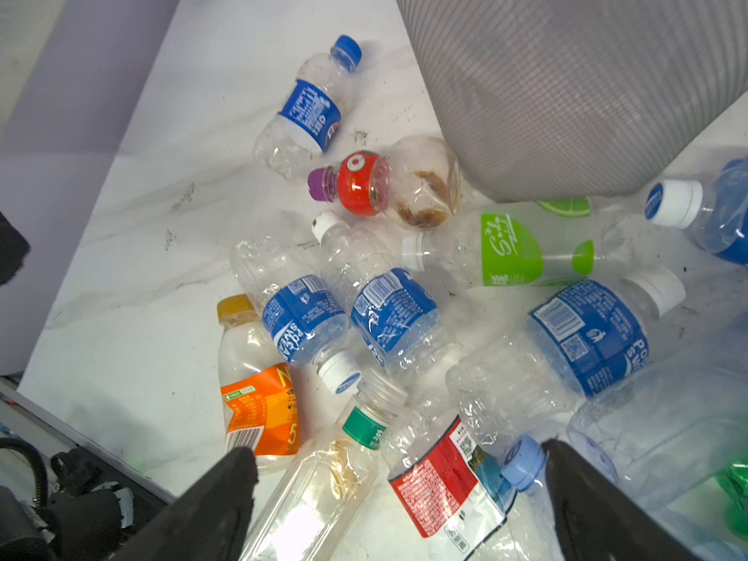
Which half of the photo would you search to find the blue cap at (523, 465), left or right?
right
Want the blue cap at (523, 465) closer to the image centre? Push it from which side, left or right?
right
